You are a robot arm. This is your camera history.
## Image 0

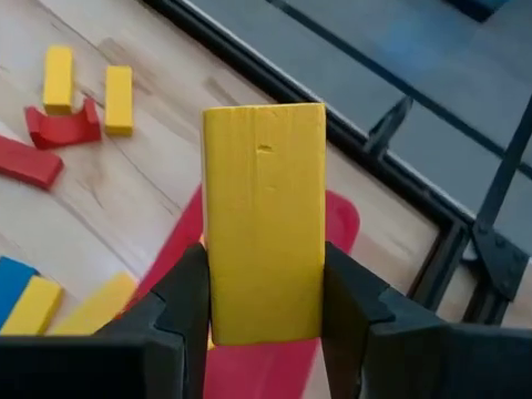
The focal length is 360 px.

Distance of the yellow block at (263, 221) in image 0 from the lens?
~0.088 m
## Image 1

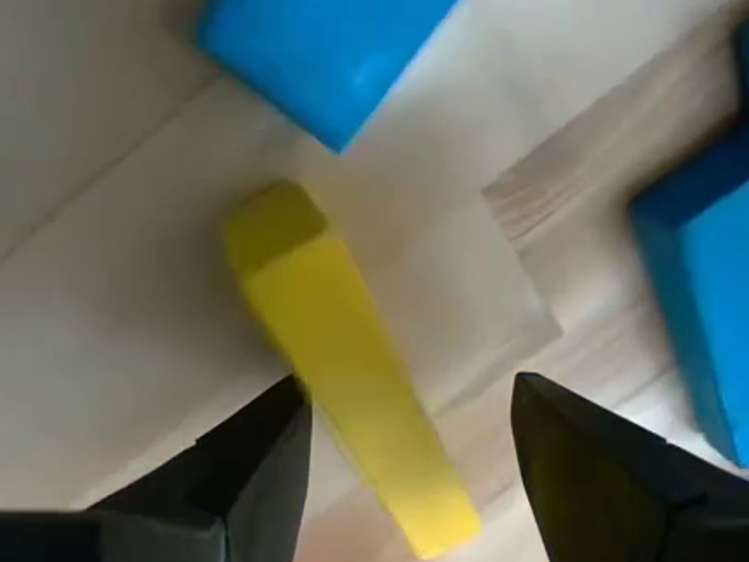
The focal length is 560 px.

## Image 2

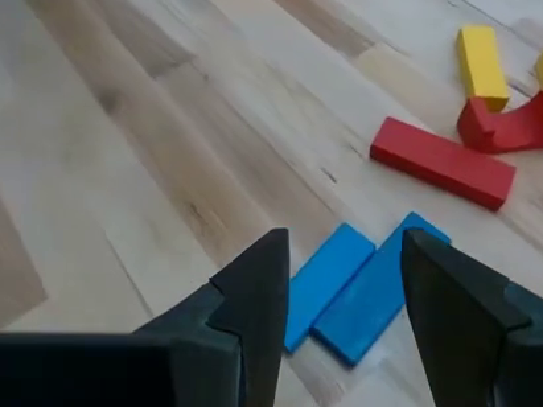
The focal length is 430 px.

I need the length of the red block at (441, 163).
~0.090 m
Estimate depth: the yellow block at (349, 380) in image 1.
~0.093 m
